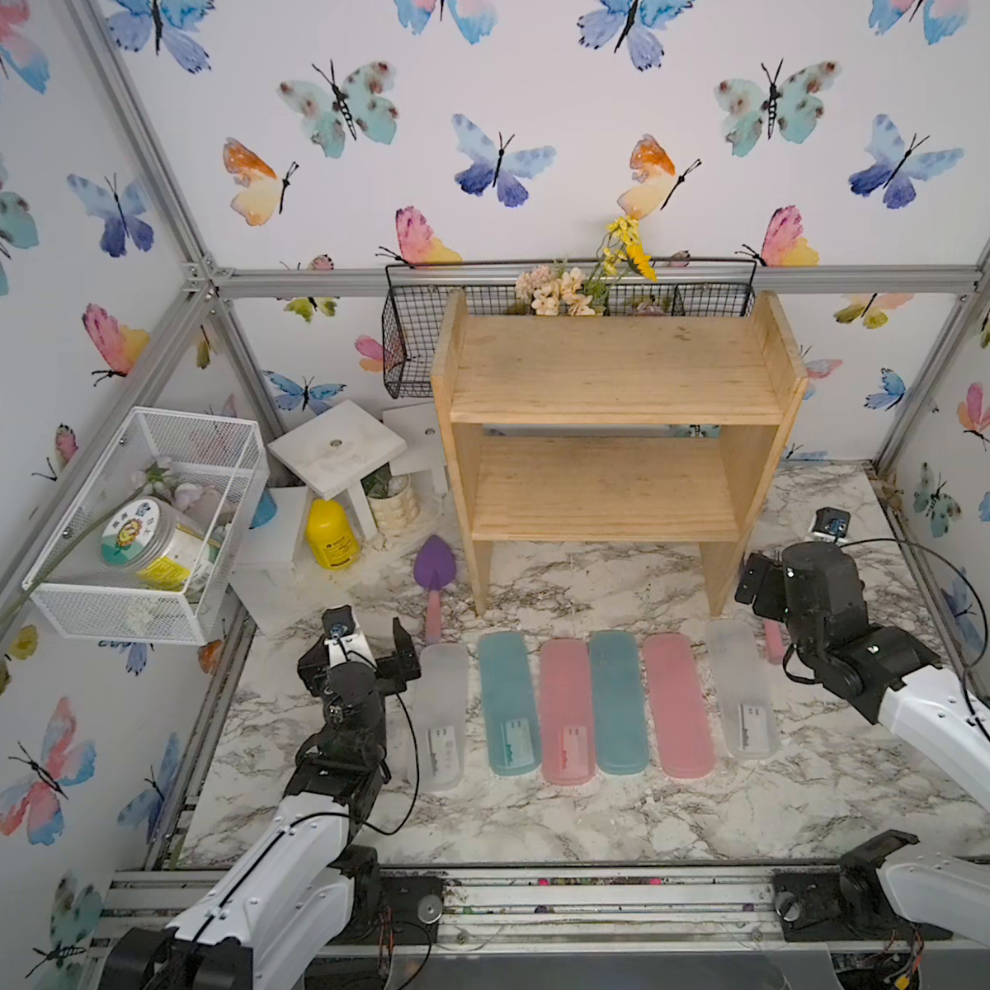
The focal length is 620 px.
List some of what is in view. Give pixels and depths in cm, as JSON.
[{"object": "small white stool", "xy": [334, 452], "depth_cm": 94.2}, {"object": "yellow bottle", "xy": [331, 535], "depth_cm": 99.4}, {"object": "purple toy trowel", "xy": [436, 567], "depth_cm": 108.8}, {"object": "black wire basket", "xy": [408, 321], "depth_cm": 98.6}, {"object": "small potted plant", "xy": [392, 498], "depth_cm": 106.7}, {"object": "artificial flower stem in basket", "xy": [180, 494], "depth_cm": 76.8}]
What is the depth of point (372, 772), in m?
0.657
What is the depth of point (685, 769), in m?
0.858
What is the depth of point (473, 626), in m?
1.011
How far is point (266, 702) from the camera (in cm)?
92.9
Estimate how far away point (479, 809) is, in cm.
83.2
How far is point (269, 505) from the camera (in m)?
0.936
